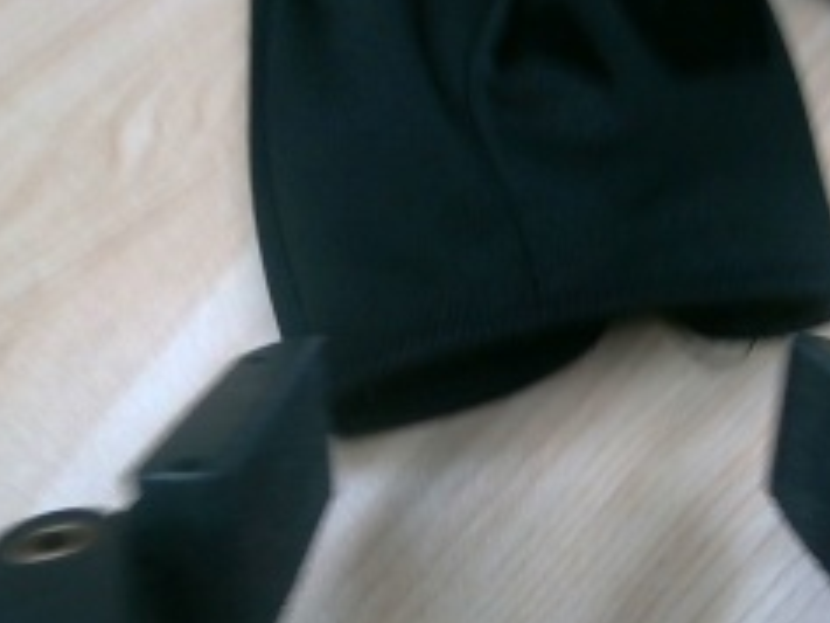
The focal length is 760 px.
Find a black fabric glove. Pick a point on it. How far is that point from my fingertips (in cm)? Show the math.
Where the fingertips would meet: at (538, 369), depth ≈ 10.8 cm
Black fabric glove: at (537, 166), depth ≈ 13.1 cm
Forward = object depth - fingertip depth = 13.1 - 10.8 = 2.3 cm
Right of the fingertips ≈ 0.1 cm
Down from the fingertips ≈ -3.6 cm
Distance = sqrt(forward^2 + right^2 + down^2) = sqrt(2.3^2 + 0.1^2 + (-3.6)^2) = 4.3 cm
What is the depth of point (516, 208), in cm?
12.7
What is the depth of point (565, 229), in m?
0.126
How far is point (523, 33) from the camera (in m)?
0.144
